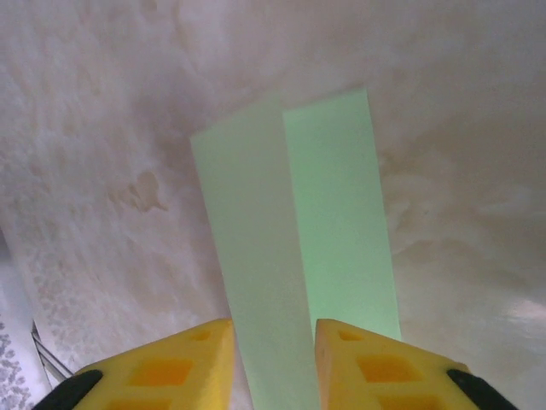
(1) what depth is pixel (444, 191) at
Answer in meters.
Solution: 0.10 m, roughly.
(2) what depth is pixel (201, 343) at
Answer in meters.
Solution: 0.07 m, roughly.
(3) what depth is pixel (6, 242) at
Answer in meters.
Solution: 0.57 m, roughly.
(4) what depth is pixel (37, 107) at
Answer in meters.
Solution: 0.31 m, roughly.
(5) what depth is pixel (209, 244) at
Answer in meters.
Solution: 0.19 m, roughly.
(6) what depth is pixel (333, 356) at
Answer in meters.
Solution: 0.07 m, roughly.
